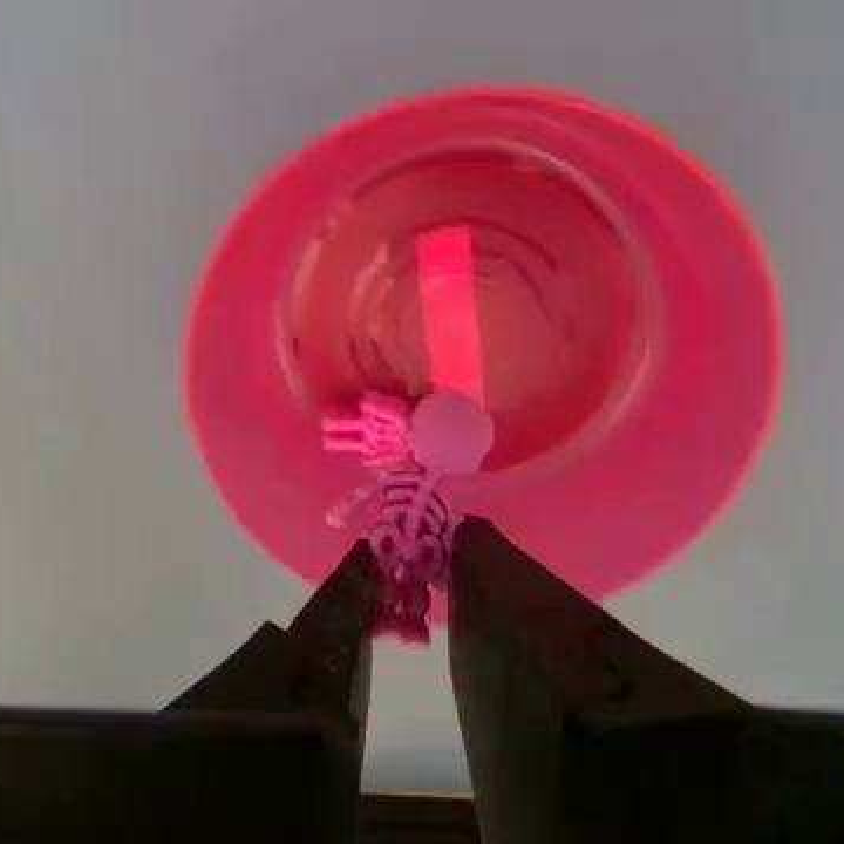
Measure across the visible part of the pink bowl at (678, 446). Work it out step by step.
Physical size ≈ 11.4 cm
Opposite edges: (189, 322), (784, 357)
Size in the image = sqrt((784 - 189)^2 + (357 - 322)^2) = 596 px
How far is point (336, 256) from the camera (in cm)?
18.6
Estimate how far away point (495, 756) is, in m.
0.077
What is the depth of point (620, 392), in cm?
19.1
